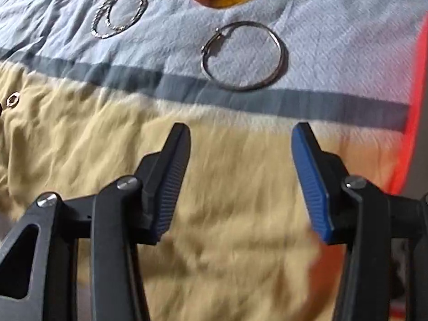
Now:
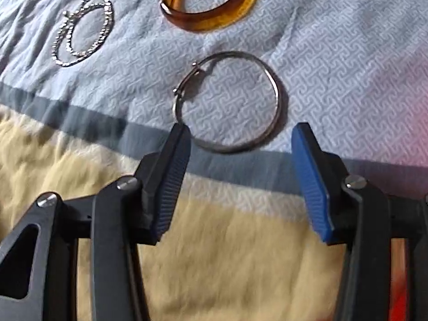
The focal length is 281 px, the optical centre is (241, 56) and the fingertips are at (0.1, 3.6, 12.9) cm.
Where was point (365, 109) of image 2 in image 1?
[346, 59]
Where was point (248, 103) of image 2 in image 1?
[258, 57]
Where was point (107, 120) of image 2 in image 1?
[146, 73]
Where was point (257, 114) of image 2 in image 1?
[265, 64]
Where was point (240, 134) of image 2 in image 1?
[252, 78]
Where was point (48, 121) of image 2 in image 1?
[91, 80]
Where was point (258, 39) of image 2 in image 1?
[265, 13]
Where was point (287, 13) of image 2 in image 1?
out of view
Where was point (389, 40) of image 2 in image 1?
[365, 13]
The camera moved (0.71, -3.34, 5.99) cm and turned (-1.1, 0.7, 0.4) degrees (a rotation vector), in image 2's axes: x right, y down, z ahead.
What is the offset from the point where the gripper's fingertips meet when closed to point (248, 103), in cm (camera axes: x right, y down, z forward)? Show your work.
In image 1: (258, 57)
Lens distortion: small
Corrected for the turn = (258, 57) rotated by (1.1, -0.7, -0.4) degrees = (255, 51)
Parallax in y = 51 - 103 = -52 px
Pixels from centre = 51 - 56 = -5 px
Depth = (focal length × move down - pixels from centre × move ahead) / parallax = (281 × (-3.34) - (-5) × 5.99) / (-52) = (-938.54 - (-29.95)) / (-52) = -908.59 / (-52) = 17.5 cm
Right of the camera = (x - centre x) × depth / focal length = (248 - 241) × 17.5 / 281 = 0.4 cm
Down from the camera = (y - centre y) × depth / focal length = (103 - 56) × 17.5 / 281 = 2.9 cm
From the fingertips = (right, down, depth) - fingertips = (0.4, 2.9, 17.5) - (0.1, 3.6, 12.9) = (0.3, -0.7, 4.6) cm
Between the fingers? no
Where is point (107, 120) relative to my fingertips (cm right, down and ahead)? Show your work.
In image 1: (146, 73)
Lens distortion: too large to triangulate
Depth ≈ 17.9 cm
Right of the camera ≈ -9.5 cm
Down from the camera ≈ 4.6 cm
From the fingertips = (right, down, depth) - fingertips = (-9.5, 4.6, 17.9) - (0.1, 3.6, 12.9) = (-9.6, 1.0, 5.0) cm
Between the fingers? no
